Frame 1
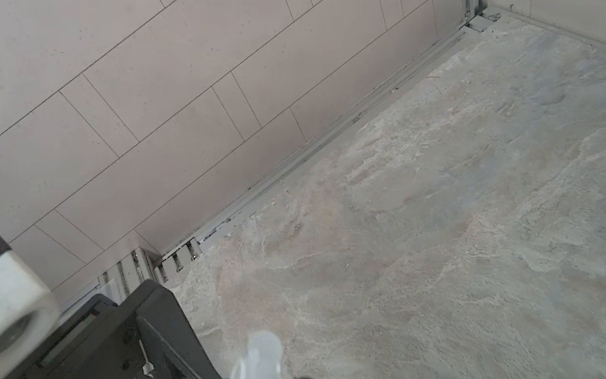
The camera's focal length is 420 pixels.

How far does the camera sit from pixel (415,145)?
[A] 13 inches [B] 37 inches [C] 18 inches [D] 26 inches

D

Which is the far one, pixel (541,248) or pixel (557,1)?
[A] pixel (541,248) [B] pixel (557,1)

B

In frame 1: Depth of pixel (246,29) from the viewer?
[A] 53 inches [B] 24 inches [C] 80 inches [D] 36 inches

B

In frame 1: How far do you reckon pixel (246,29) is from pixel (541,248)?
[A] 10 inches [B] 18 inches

B

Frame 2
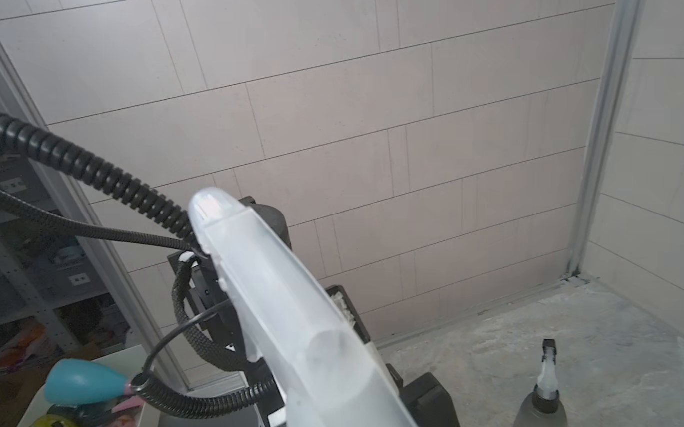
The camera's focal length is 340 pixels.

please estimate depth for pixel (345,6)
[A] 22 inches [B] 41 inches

A

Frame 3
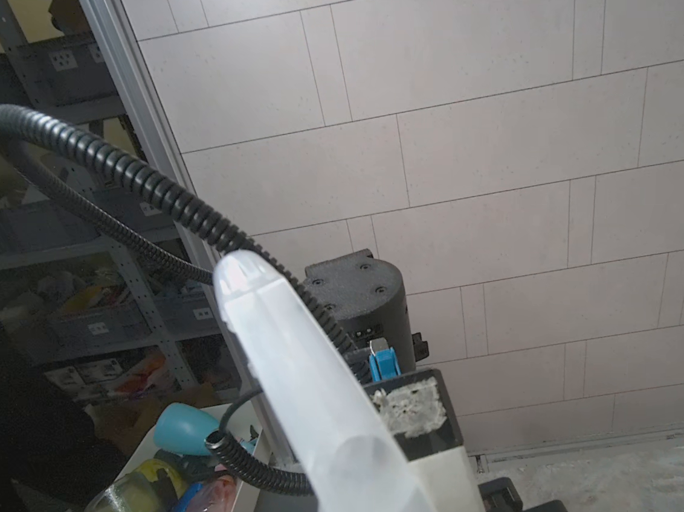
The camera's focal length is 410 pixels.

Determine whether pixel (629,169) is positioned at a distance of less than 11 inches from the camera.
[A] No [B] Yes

A

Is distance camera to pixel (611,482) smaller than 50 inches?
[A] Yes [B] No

A

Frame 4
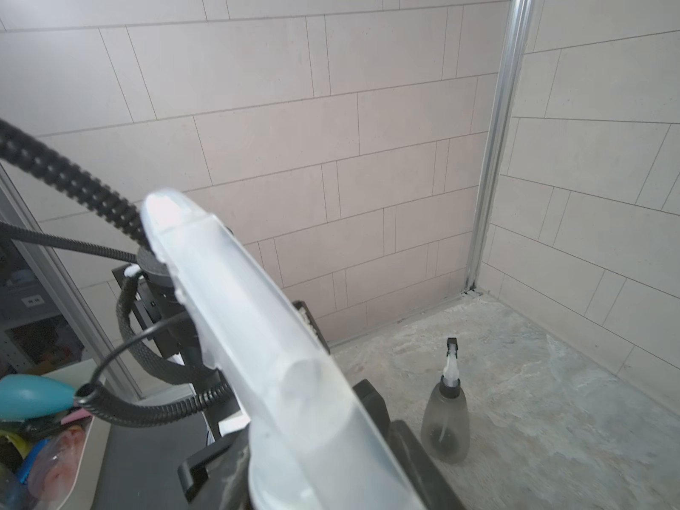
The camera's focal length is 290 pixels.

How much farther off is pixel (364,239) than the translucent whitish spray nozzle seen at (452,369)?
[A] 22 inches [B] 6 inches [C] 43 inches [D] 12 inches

D

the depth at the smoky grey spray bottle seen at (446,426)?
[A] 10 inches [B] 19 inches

B

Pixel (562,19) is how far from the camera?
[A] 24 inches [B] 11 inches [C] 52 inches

A

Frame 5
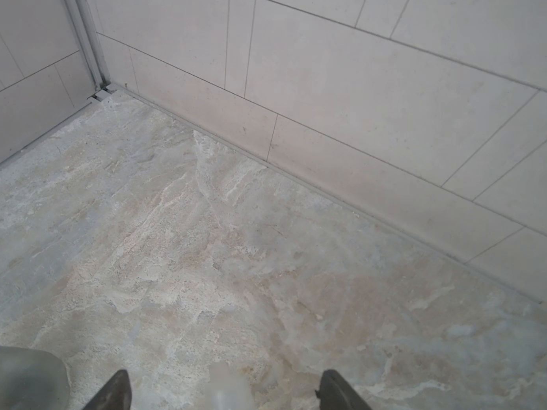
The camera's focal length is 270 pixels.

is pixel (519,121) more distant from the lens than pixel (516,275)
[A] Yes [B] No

B

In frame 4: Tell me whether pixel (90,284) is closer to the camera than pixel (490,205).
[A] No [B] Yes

B

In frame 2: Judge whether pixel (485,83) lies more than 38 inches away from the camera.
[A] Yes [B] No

B

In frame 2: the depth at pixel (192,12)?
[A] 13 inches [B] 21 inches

B

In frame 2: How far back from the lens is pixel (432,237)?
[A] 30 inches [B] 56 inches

A

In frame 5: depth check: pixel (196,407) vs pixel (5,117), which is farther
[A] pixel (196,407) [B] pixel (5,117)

B

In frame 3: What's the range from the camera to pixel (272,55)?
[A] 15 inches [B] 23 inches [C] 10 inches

B

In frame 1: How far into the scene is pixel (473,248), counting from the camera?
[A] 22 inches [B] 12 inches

A

